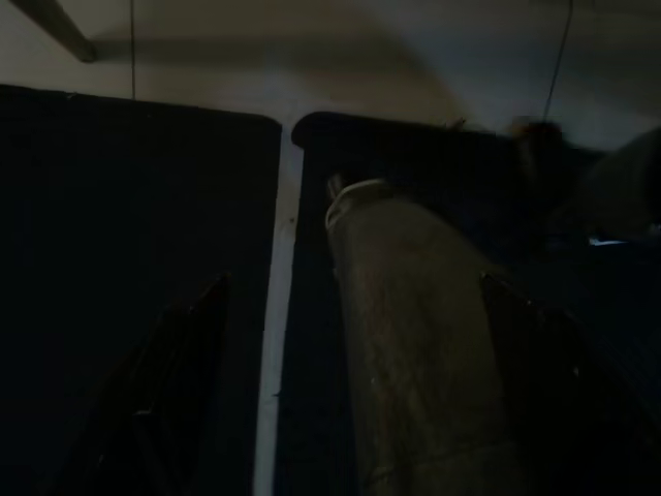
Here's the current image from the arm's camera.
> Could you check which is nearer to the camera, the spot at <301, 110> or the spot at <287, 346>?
The spot at <301, 110> is closer.
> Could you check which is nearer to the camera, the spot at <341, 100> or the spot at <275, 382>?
The spot at <341, 100> is closer.
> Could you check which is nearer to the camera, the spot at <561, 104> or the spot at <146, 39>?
The spot at <146, 39> is closer.
